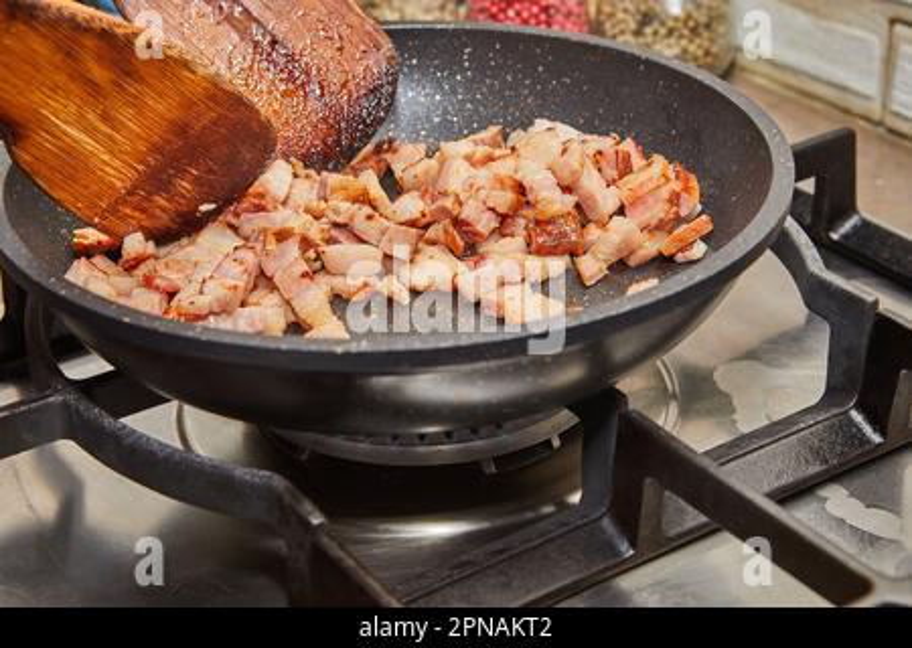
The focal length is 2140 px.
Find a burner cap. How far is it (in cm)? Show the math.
Pixel: (442, 442)
Edge pixels: (272, 438), (576, 422)
Size in the image = sqrt((576 - 272)**2 + (438 - 422)**2) = 304 px
Actual size ~ 9.5 cm
Depth = focal length * actual size / size in the image = 2140 * 9.5 / 304 = 66.9 cm
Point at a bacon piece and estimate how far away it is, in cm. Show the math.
Pixel: (232, 280)
Edge pixels: (209, 310), (254, 248)
Size in the image = sqrt((254 - 209)**2 + (310 - 248)**2) = 77 px
Actual size ~ 2.4 cm
Depth = focal length * actual size / size in the image = 2140 * 2.4 / 77 = 66.7 cm
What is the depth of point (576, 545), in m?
0.619
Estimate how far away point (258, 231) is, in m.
0.709
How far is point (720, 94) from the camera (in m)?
0.724
